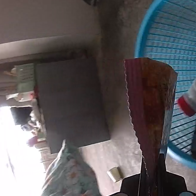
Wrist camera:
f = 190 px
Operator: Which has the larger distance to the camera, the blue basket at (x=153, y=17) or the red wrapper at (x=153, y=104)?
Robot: The blue basket
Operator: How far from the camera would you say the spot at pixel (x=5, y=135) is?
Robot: Approximately 2.241 metres
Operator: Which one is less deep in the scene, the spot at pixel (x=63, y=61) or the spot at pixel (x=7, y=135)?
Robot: The spot at pixel (x=63, y=61)
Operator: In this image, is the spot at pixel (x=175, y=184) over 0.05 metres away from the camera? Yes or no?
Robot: Yes
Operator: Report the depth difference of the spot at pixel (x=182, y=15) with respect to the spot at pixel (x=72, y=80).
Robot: Approximately -0.932 metres
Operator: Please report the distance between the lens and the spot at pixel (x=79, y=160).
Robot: Approximately 0.656 metres
